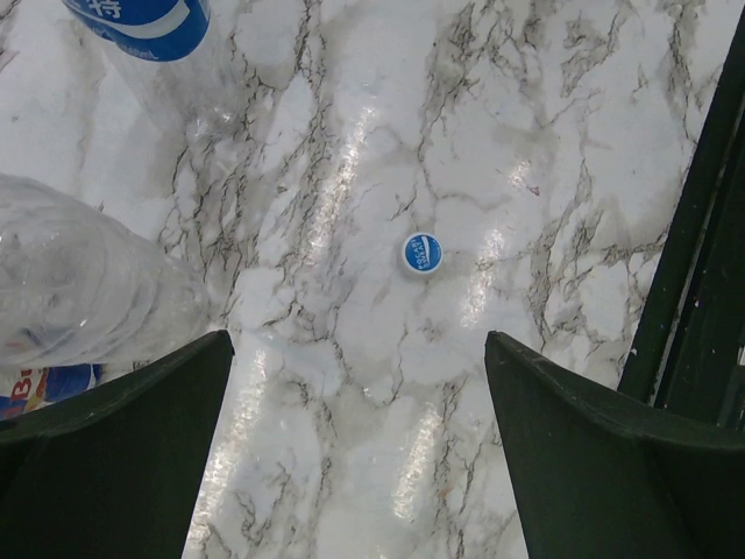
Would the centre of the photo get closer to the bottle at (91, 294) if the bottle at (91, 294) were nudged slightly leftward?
No.
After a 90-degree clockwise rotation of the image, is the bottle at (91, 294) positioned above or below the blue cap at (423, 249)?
Above.
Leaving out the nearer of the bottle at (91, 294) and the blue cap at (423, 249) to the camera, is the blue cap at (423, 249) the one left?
Yes.
